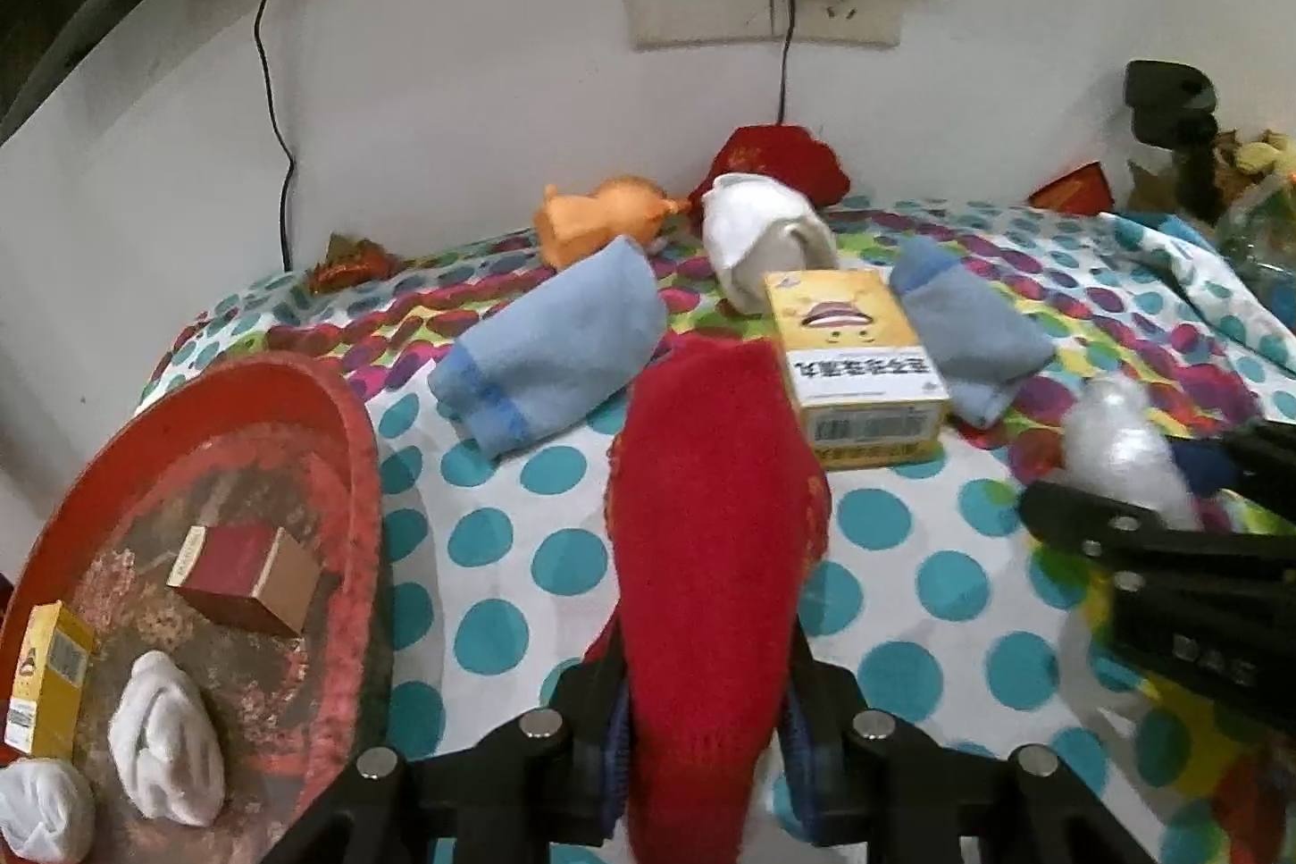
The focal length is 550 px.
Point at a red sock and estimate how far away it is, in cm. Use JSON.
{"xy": [716, 502], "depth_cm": 8.8}
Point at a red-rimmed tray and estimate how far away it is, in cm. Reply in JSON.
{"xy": [265, 438], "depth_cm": 21.5}
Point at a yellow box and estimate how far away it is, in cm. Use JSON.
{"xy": [871, 398], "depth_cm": 16.2}
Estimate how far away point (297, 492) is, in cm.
19.0
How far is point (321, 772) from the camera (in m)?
0.08
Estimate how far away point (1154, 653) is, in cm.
8.6
